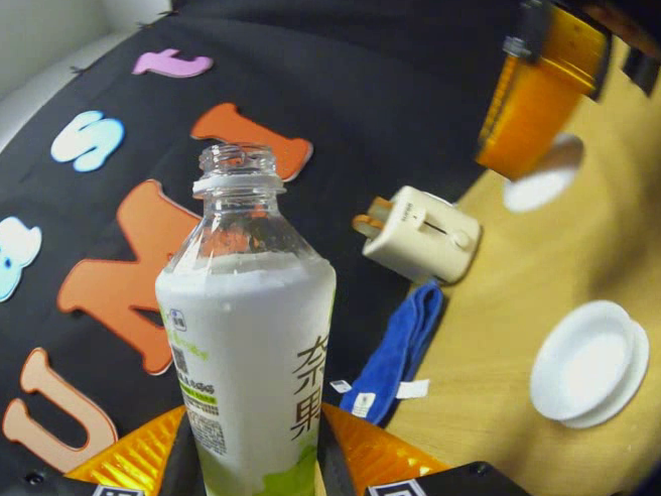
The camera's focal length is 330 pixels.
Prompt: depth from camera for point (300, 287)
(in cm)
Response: About 8.5 cm

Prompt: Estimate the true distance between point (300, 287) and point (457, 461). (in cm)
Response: About 31.6 cm

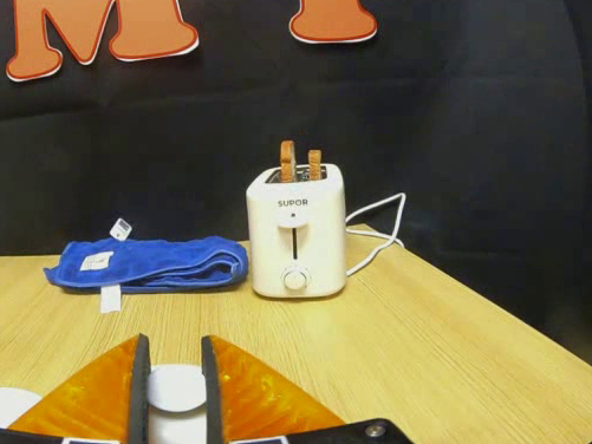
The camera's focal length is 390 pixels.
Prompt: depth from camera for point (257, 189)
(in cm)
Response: About 44.2 cm

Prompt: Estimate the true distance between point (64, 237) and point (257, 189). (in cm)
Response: About 42.2 cm

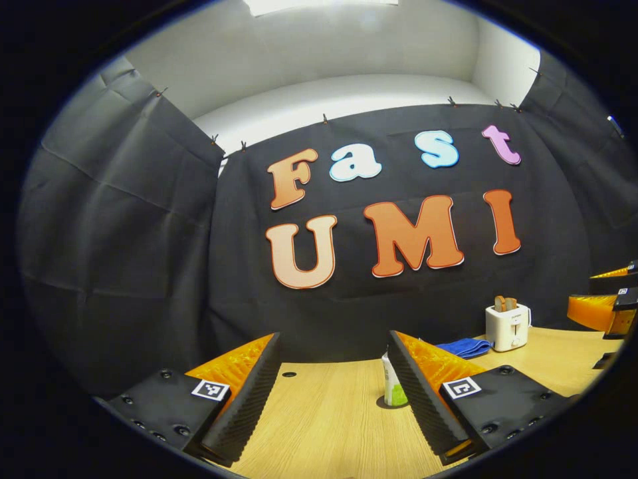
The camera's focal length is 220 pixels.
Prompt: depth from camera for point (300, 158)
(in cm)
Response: About 111.9 cm

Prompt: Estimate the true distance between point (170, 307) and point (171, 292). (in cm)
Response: About 7.1 cm

